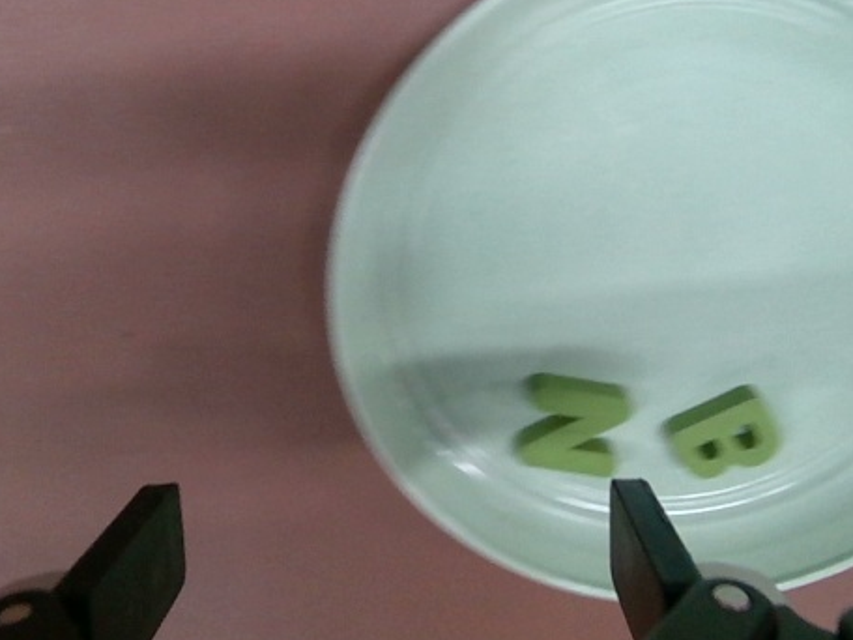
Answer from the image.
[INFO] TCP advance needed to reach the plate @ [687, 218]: 5 cm.
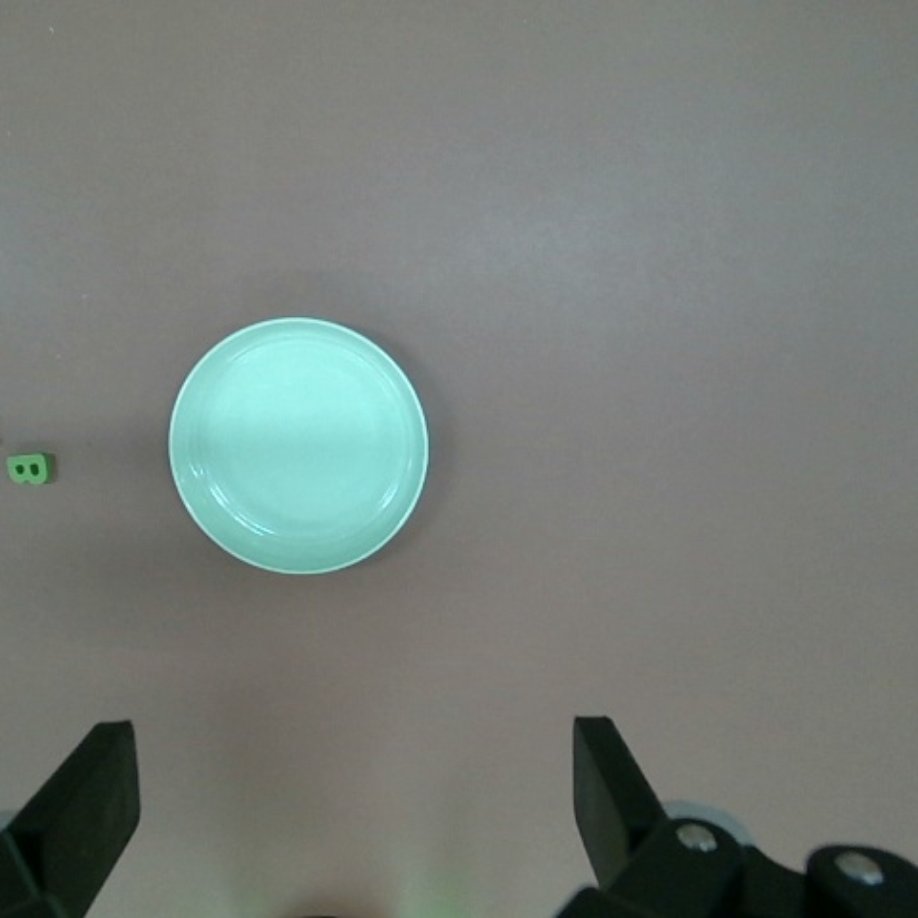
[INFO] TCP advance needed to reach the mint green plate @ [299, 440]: 43 cm.
